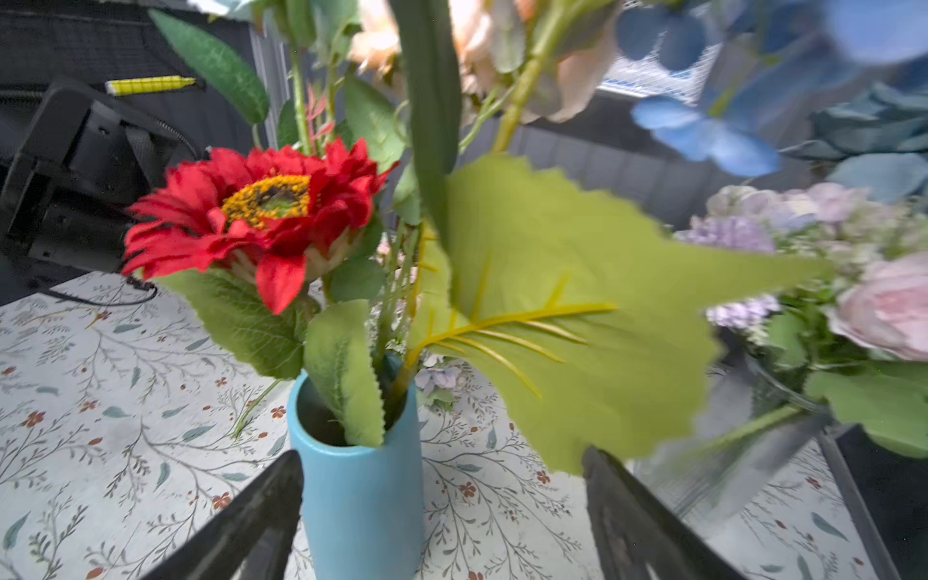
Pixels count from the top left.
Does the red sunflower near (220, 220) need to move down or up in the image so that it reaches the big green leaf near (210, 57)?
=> Up.
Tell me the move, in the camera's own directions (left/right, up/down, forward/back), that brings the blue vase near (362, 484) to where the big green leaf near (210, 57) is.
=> Left 5.8 cm; up 19.9 cm; back 3.6 cm.
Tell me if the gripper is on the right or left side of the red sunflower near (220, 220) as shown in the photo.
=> Right.
